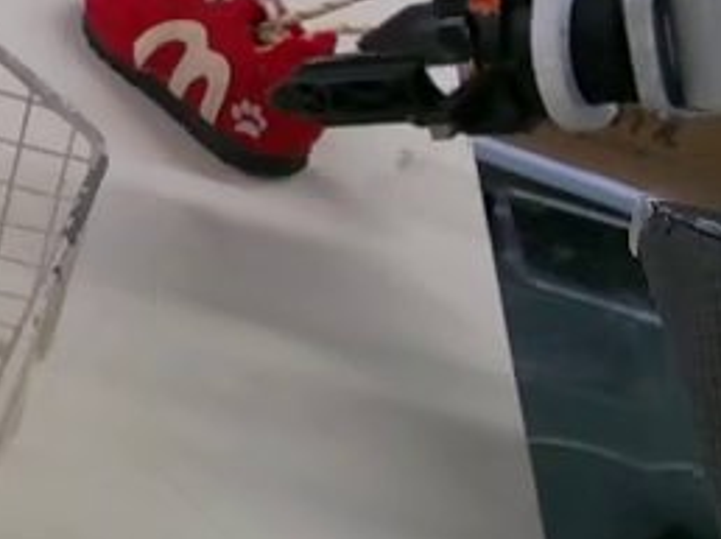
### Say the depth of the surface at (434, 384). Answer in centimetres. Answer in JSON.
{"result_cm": 43}

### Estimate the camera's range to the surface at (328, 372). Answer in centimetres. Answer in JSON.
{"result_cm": 41}

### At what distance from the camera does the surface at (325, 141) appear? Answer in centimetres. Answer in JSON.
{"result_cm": 54}

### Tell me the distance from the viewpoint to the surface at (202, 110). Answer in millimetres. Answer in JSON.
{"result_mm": 484}

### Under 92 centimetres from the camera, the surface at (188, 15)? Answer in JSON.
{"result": true}

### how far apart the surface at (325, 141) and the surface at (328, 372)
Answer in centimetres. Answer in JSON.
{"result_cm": 16}

